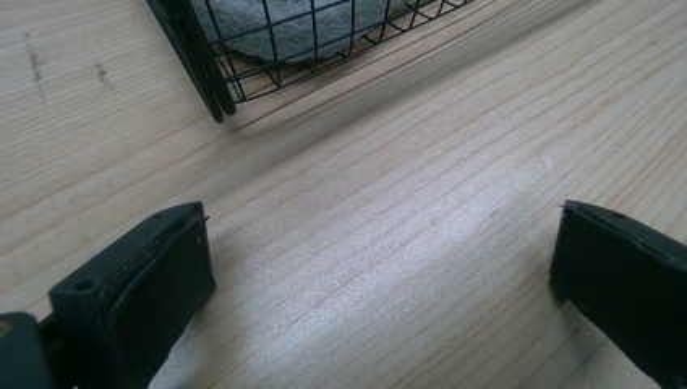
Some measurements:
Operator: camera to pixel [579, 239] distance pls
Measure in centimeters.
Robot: About 7.8 centimeters from the camera.
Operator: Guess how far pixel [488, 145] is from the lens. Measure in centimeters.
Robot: Looks like 11.6 centimeters.
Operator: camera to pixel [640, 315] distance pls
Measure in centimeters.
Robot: Its depth is about 6.6 centimeters.
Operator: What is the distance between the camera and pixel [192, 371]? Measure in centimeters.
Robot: Estimated at 8.7 centimeters.
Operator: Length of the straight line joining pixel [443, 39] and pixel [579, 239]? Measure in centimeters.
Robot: 9.5 centimeters or so.
